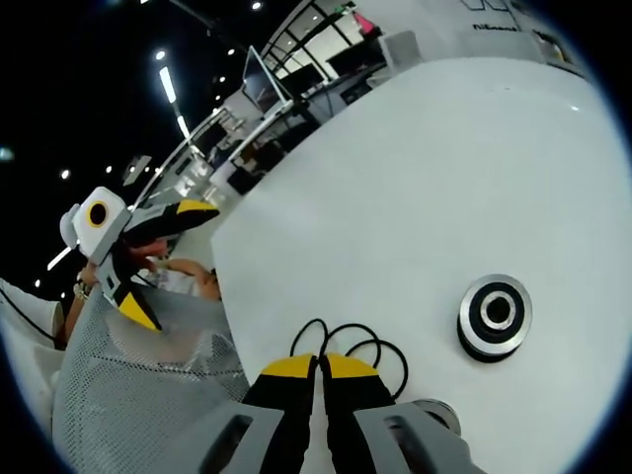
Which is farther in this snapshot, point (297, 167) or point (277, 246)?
point (297, 167)

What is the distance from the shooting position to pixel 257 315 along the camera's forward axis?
7.77 inches

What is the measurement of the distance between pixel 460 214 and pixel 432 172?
6.6 centimetres

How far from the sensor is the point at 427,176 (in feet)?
0.567

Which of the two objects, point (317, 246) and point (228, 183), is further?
point (228, 183)

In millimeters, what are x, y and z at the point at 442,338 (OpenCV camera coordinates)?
(69, 48, 94)

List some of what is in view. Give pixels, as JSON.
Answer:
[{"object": "rings", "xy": [349, 335]}]

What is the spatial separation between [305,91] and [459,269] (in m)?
2.771

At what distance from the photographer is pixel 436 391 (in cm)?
7.8

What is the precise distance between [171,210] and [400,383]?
24.8cm

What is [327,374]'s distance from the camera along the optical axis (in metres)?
0.081

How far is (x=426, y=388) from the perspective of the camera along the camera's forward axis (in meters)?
0.083

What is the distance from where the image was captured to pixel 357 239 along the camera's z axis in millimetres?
180

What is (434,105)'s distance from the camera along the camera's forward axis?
0.255 metres

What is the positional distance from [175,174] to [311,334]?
18.508ft

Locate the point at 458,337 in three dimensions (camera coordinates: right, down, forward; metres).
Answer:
(0.077, 0.047, 0.089)

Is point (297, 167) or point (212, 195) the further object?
point (212, 195)

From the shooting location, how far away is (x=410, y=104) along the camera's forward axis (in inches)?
12.00
